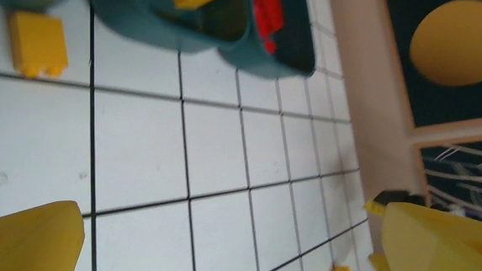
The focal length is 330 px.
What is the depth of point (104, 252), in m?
0.251
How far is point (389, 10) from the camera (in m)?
0.761
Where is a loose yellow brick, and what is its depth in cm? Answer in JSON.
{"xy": [37, 43], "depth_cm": 23.2}
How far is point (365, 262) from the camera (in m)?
0.621
